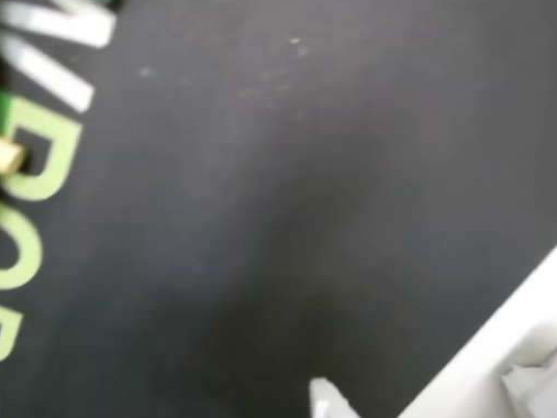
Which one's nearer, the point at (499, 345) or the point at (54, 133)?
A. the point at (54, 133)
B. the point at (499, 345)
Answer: A. the point at (54, 133)
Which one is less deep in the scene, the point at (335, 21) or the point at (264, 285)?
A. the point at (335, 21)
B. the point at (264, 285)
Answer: A. the point at (335, 21)
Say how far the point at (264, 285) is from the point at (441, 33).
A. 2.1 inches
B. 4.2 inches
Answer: B. 4.2 inches
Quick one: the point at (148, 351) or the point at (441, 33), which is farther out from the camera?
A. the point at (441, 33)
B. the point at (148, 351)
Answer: B. the point at (148, 351)
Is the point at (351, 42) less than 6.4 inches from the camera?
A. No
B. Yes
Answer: B. Yes
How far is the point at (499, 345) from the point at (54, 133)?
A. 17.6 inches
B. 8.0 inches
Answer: B. 8.0 inches
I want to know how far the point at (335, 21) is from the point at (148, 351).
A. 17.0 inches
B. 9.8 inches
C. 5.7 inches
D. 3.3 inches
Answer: C. 5.7 inches
